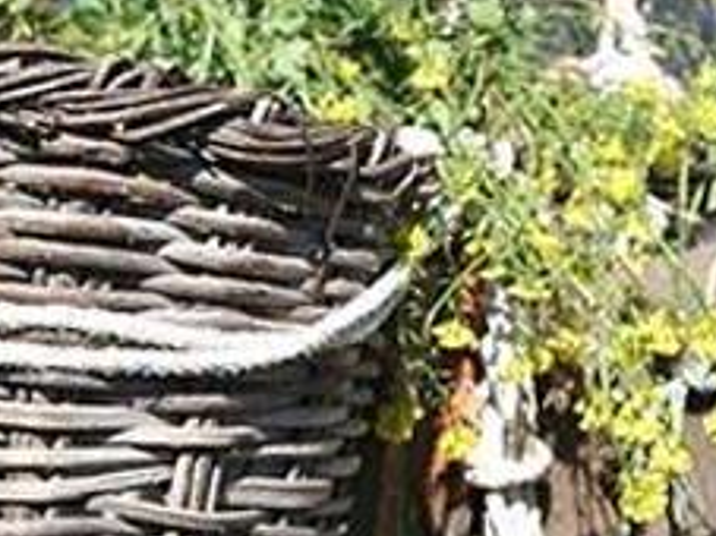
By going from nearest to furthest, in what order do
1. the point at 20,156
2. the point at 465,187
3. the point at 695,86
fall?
1. the point at 20,156
2. the point at 465,187
3. the point at 695,86

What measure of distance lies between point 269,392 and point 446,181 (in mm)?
330

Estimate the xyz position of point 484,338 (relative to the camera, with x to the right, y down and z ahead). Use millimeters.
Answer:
(144, 81, 1881)

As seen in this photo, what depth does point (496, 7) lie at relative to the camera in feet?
6.34

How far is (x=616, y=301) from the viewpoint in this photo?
1.88m

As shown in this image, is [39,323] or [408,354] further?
[408,354]

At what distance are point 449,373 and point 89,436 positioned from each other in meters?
0.54

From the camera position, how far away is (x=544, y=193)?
1861 millimetres

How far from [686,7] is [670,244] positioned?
2035 mm

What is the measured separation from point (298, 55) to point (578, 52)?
70 centimetres

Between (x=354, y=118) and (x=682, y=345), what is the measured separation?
1.63 ft

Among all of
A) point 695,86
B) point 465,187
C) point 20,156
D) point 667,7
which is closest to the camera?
point 20,156

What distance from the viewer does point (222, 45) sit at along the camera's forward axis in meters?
1.77

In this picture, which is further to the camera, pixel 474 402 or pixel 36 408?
pixel 474 402

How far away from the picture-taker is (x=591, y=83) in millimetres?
2095

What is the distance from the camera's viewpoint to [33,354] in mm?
1451

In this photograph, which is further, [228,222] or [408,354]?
[408,354]

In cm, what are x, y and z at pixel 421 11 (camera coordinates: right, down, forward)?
(7, -29, 191)

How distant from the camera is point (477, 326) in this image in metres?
1.88

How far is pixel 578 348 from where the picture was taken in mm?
1879

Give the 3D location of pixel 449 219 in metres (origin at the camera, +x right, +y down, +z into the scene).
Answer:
(0.10, -0.05, 1.77)

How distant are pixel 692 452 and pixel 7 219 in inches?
41.3

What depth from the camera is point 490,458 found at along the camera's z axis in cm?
190
